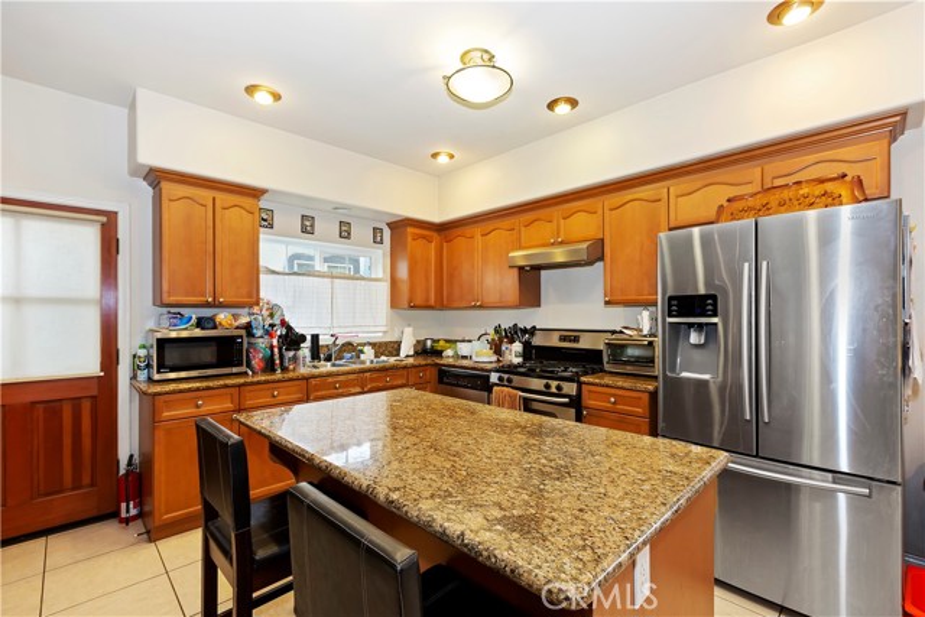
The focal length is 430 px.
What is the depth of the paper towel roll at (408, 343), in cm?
446.1
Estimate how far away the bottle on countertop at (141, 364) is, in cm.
291.6
